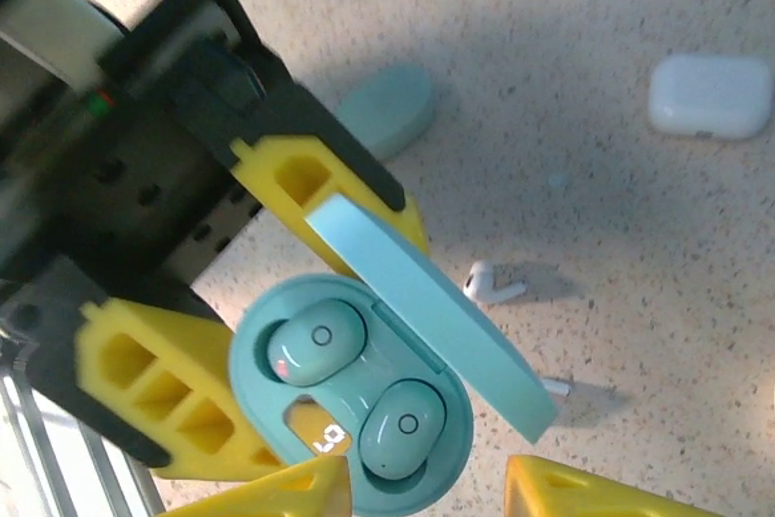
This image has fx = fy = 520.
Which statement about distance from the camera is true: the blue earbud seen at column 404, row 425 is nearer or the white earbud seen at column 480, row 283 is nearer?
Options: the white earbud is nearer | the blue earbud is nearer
the blue earbud is nearer
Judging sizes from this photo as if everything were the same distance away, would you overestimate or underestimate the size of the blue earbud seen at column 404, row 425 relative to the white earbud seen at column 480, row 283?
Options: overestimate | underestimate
overestimate
